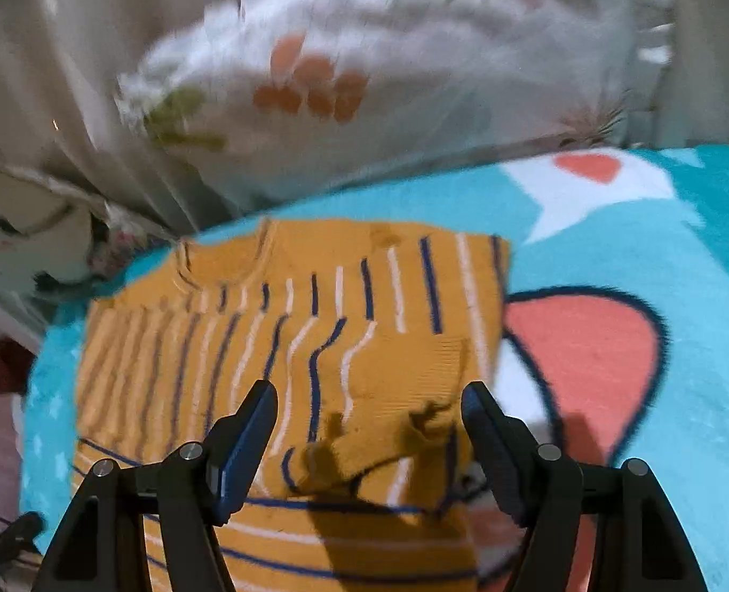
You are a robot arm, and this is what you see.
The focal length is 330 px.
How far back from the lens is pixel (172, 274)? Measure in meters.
0.298 m
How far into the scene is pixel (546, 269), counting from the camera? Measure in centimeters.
18.3 cm
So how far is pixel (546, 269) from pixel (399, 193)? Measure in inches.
5.2 in
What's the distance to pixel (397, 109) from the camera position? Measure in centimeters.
20.5 cm
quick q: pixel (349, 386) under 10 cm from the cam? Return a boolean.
False
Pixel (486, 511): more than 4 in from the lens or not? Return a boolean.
True
